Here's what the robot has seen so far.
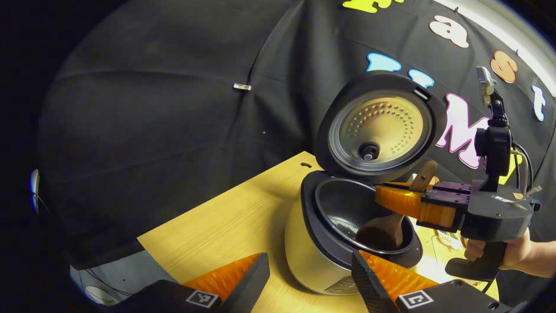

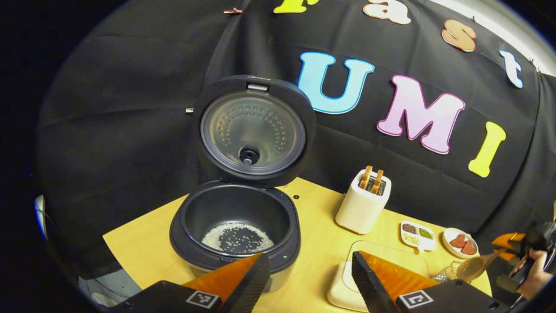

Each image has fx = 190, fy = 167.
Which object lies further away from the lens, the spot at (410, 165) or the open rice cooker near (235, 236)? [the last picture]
the spot at (410, 165)
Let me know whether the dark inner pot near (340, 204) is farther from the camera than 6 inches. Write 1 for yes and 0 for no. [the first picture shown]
1
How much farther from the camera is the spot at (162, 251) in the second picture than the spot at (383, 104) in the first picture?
2.2 inches
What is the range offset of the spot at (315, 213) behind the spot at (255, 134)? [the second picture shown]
8.9 inches
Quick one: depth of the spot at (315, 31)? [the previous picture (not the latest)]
27.9 inches
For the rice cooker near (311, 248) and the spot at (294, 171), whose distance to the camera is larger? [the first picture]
the spot at (294, 171)
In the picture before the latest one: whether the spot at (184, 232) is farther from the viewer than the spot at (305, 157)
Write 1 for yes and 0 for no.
0
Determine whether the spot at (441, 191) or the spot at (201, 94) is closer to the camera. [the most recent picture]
the spot at (201, 94)
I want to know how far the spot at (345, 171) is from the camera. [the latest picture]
30.3 inches
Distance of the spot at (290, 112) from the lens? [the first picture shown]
33.8 inches
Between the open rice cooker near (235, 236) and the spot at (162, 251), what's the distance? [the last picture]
7.7 inches
